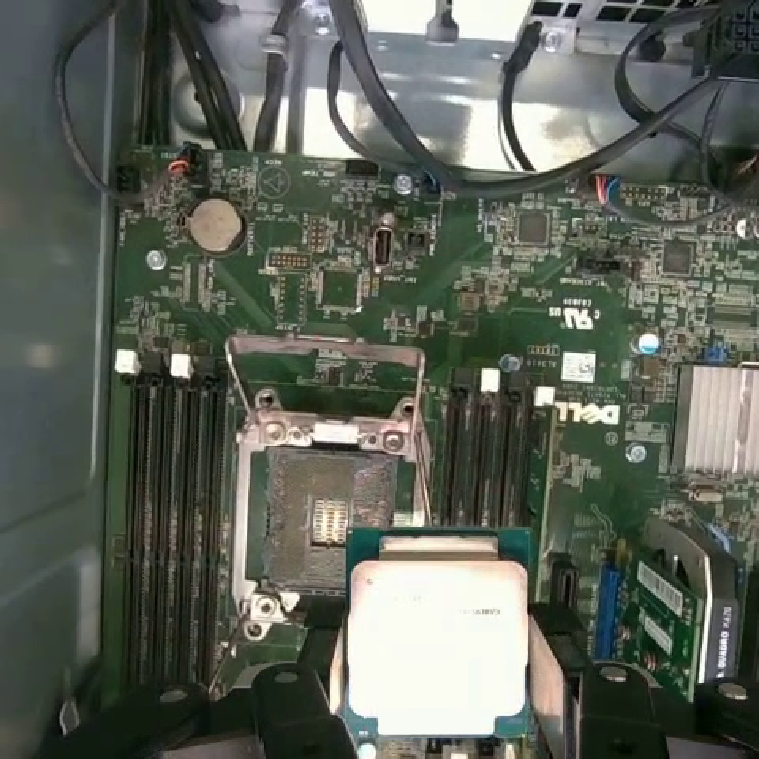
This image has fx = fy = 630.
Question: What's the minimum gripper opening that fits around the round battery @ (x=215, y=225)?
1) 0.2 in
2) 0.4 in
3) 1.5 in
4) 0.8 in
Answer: 4

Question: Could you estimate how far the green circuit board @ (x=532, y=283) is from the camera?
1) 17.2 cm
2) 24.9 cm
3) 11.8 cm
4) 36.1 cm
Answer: 2

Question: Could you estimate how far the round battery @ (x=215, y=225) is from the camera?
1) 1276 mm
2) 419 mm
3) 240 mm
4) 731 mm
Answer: 3

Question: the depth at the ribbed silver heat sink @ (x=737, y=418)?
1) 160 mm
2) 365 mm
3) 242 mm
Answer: 3

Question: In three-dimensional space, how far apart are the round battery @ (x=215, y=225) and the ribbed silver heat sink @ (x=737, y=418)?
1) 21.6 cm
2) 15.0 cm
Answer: 1

